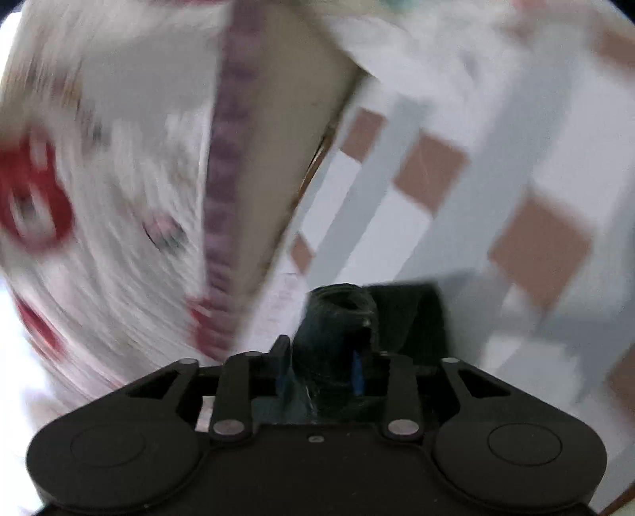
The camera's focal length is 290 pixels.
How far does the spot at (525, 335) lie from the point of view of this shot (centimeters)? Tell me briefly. About 15.5 cm.
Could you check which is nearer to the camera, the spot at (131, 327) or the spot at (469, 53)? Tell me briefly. The spot at (469, 53), by the look of it.
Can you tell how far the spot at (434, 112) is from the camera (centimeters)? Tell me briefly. Around 23.7 cm.
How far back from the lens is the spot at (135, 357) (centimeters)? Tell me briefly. Around 54.1 cm.
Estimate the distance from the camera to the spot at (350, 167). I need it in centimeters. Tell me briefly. Looks like 34.0 cm.
